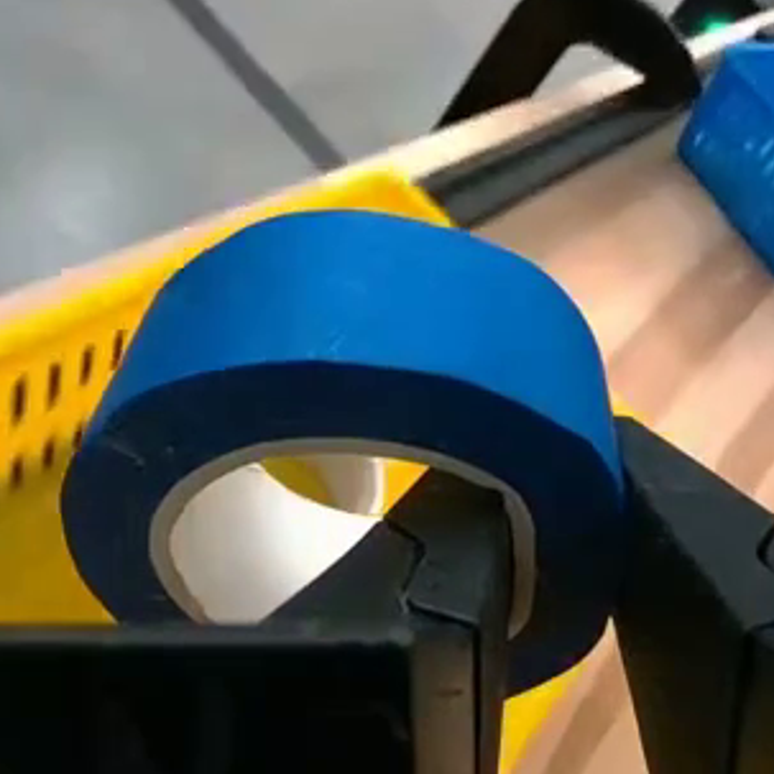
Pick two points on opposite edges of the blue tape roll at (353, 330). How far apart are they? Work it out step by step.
Physical size ≈ 5.2 cm
Edges: (105, 391), (621, 482)
Size in the image = sqrt((621 - 105)^2 + (482 - 391)^2) = 524 px
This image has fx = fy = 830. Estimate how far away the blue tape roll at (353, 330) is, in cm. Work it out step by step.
Distance from the camera = focal length * physical size / size in the image = 830 * 5.2 / 524 = 8.2 cm
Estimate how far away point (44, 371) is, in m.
0.150
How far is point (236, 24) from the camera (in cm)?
170.3
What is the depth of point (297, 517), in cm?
12.0
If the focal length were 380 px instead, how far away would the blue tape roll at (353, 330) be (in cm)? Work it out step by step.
Distance from the camera = focal length * physical size / size in the image = 380 * 5.2 / 524 = 3.8 cm
